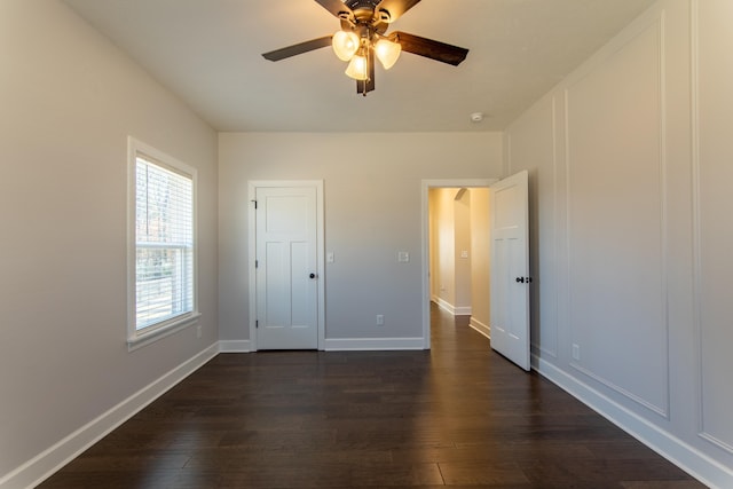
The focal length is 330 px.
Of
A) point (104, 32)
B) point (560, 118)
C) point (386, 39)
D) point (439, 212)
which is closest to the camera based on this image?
point (386, 39)

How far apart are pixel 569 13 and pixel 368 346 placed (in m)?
3.49

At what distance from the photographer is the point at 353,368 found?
3.38 m

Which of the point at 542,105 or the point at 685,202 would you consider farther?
the point at 542,105

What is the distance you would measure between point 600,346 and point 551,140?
5.85 feet

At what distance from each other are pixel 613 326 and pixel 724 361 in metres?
0.70

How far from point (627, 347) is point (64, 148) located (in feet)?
12.1

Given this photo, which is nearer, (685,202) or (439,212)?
(685,202)

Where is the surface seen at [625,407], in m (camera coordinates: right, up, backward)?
(1.71, -1.07, -2.21)

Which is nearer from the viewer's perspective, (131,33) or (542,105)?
(131,33)

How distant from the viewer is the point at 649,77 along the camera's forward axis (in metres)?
2.01

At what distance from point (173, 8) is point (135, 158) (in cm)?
110

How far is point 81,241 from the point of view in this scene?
2.04 m

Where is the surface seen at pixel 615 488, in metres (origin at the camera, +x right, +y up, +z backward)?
(1.24, -1.22, -1.67)

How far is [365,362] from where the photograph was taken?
355 centimetres

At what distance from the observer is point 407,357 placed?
3.71m

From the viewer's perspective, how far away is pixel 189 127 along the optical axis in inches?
131

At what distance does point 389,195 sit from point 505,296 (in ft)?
5.66

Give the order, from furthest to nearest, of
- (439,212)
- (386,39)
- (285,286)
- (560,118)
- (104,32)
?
(439,212)
(285,286)
(560,118)
(104,32)
(386,39)

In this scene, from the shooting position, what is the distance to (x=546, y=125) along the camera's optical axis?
3.08 meters

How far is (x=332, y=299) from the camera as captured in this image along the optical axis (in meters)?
3.99

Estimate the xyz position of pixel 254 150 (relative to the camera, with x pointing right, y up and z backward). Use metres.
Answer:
(-1.33, 1.12, -3.98)

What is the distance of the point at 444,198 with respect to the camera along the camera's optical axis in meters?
6.86
